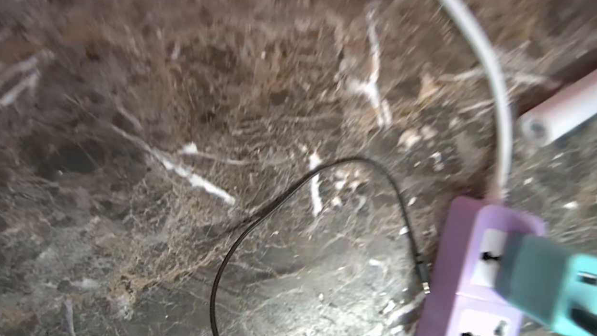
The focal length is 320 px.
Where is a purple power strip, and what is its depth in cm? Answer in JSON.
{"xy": [469, 322], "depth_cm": 20.1}
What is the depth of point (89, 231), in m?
0.20
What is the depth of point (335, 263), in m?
0.22
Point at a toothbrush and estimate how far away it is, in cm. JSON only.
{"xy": [587, 96], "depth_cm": 21.6}
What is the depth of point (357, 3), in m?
0.21
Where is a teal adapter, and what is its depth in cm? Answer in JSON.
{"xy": [552, 280], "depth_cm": 16.4}
